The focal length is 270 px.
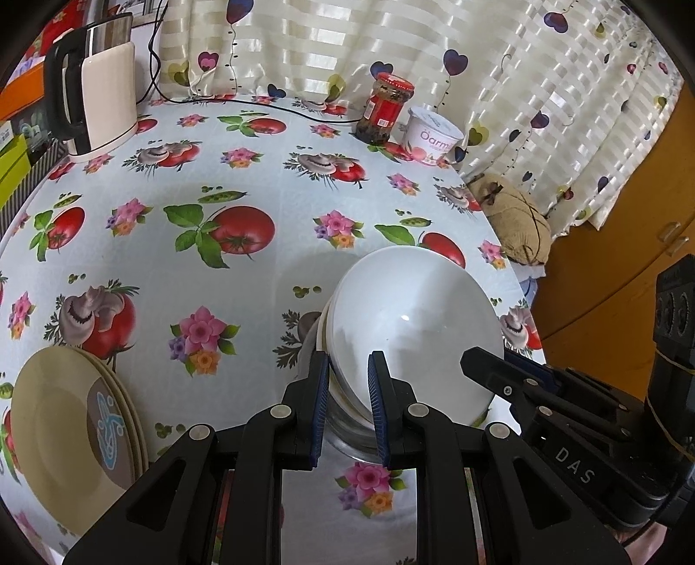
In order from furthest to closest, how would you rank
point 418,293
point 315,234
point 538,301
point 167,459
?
point 538,301 → point 315,234 → point 418,293 → point 167,459

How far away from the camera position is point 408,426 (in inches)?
2.87

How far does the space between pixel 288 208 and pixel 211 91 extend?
0.410 meters

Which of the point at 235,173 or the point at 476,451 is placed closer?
the point at 476,451

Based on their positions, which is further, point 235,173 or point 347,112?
point 347,112

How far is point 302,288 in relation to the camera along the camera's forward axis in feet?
0.781

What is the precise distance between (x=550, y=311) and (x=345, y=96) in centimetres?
99.8

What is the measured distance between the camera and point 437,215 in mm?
369

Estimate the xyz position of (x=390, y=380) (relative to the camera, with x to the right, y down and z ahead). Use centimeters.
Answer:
(1.7, 3.3, 9.4)

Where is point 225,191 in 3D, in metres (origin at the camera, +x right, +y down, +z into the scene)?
(-0.137, -0.115, 0.270)

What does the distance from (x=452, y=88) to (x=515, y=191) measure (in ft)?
1.140

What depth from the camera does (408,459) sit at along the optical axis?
64 mm

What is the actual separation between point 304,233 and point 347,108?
0.411 m

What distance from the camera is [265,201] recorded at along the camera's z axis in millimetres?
280

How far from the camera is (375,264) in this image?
0.511ft

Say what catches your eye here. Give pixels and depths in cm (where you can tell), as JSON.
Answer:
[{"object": "electric kettle", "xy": [104, 100]}, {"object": "brown pouch", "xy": [513, 217], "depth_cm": 55.2}, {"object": "red-lidded jar", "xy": [385, 109], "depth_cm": 36.7}, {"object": "wooden cabinet", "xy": [630, 217]}, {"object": "steel bowl", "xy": [348, 443]}, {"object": "white bowl", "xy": [417, 330], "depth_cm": 18.1}]

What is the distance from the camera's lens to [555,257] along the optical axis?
780 millimetres

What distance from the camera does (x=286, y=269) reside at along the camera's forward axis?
9.59 inches
